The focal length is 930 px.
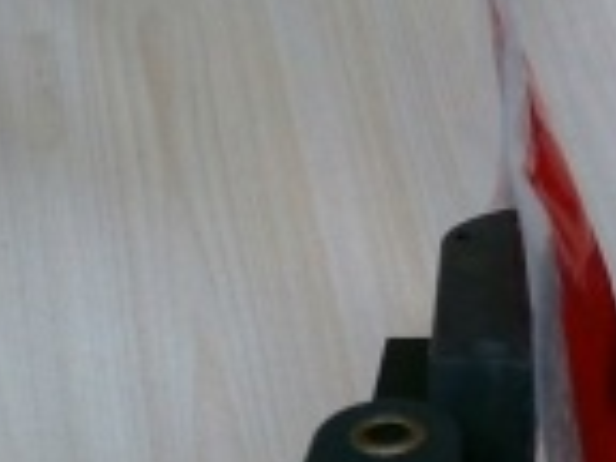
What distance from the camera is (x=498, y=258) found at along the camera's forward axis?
93 millimetres

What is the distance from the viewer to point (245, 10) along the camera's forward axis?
298 millimetres

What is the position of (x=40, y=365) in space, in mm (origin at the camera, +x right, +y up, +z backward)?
(-71, -37, -275)

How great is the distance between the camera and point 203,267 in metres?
0.278

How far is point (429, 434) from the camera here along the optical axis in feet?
0.230

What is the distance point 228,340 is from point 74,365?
0.138 feet

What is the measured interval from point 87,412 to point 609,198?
0.527 feet

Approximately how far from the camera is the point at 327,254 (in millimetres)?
275

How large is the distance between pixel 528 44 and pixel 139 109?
12.0 centimetres

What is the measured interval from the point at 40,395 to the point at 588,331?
21.3cm

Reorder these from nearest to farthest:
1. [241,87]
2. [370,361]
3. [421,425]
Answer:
[421,425] → [370,361] → [241,87]

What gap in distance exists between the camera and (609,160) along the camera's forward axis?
27.4 centimetres

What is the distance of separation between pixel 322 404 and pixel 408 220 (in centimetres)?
5.8

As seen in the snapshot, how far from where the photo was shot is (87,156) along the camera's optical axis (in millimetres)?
290

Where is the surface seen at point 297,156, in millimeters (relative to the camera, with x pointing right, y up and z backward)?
(-2, 22, -284)

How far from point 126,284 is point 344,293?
0.061 m

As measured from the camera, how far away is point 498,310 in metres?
0.082

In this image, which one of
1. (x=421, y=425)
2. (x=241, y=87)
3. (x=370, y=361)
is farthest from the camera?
(x=241, y=87)

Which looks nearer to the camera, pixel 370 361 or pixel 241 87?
pixel 370 361

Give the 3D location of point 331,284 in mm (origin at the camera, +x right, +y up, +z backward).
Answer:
(8, -15, -273)

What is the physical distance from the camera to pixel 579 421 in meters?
0.083
